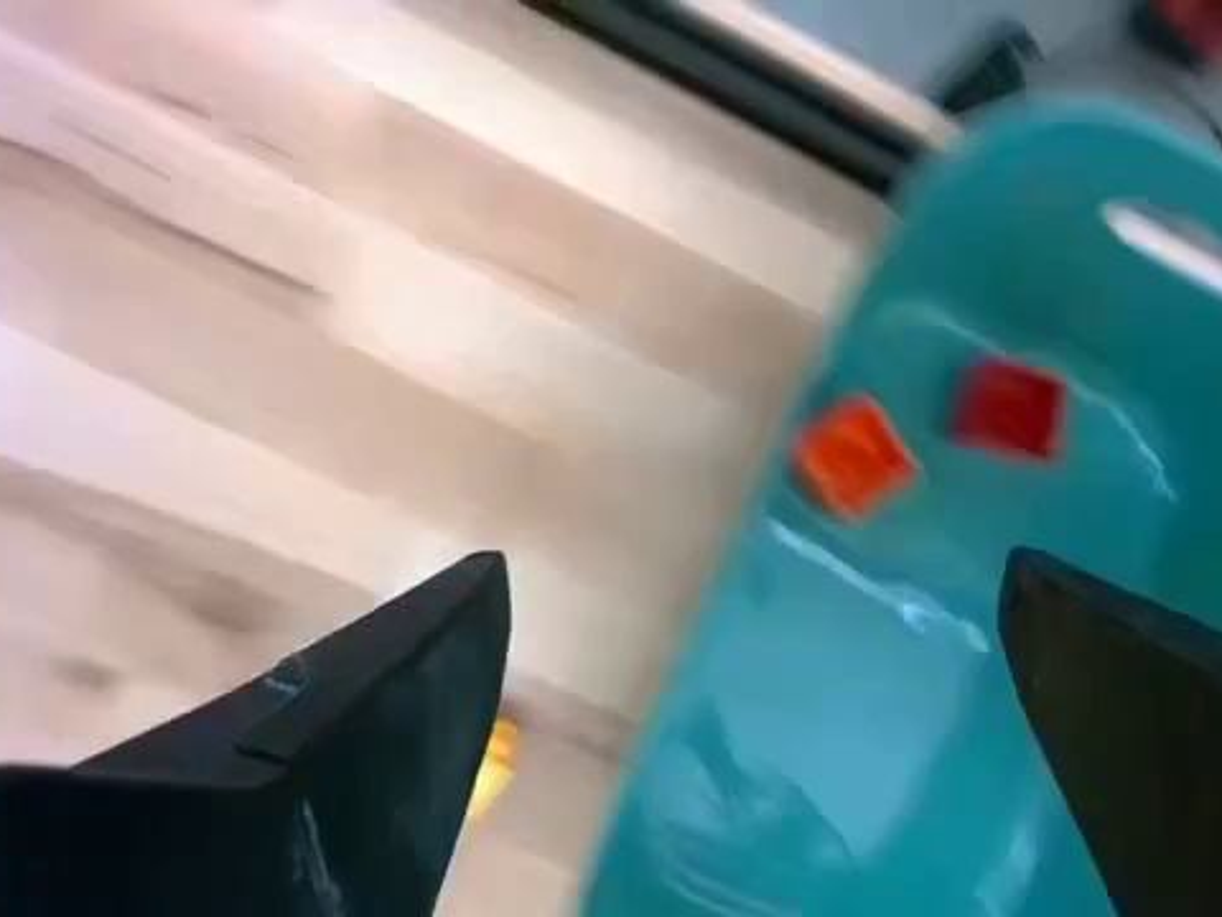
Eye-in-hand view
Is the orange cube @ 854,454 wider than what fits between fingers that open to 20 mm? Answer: yes
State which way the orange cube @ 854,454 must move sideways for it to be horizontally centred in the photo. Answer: left
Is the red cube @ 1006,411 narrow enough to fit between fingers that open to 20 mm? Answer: no
